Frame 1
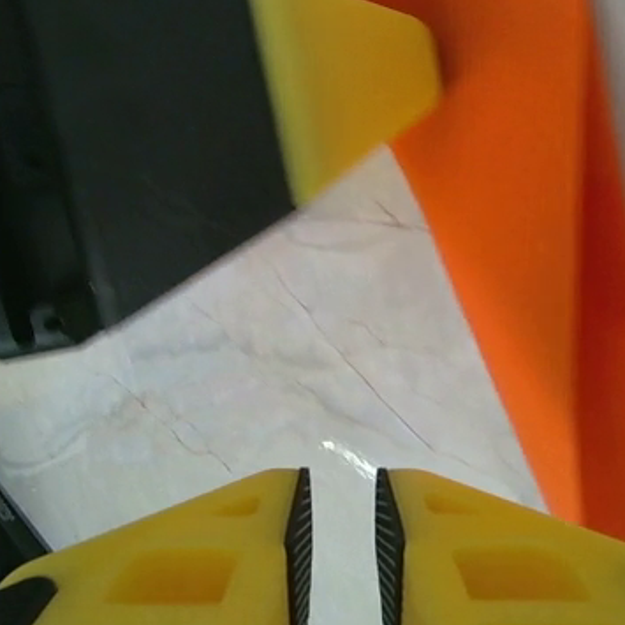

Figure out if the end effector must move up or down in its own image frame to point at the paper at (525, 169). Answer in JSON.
{"estimate": "up"}

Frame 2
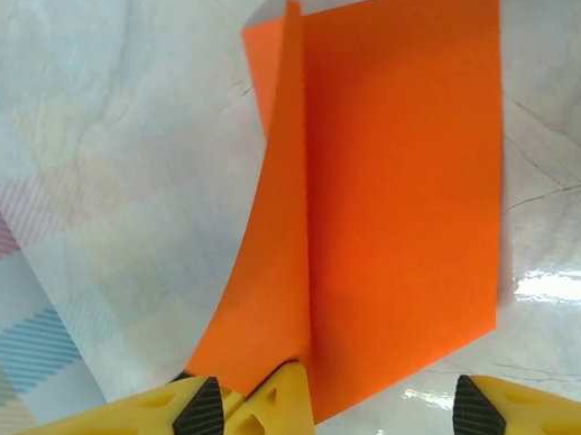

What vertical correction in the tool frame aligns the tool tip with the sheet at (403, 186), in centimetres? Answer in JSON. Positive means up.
{"up_cm": 2.4}

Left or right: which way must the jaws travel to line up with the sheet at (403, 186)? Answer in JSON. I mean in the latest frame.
{"estimate": "right"}

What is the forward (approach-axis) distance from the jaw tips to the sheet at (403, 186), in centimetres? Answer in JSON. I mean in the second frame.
{"estimate_cm": 6.4}

